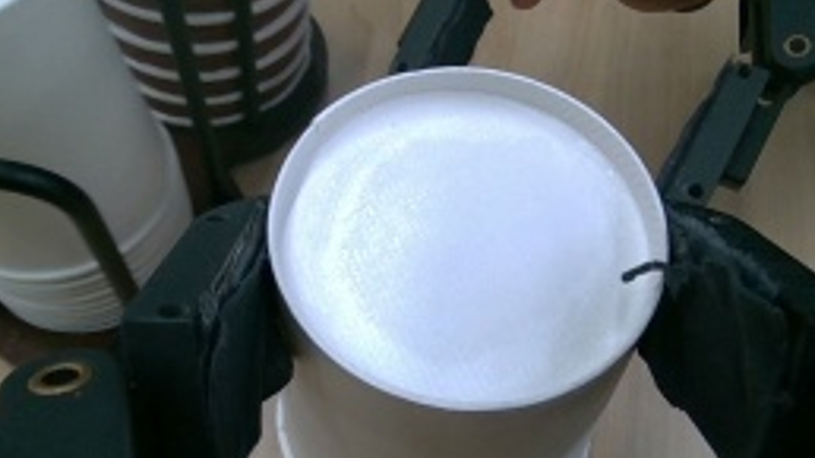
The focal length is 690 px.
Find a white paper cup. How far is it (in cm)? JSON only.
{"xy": [469, 219], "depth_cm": 9.8}
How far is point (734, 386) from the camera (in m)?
0.08
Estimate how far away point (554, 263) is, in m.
0.10
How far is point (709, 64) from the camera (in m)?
0.35
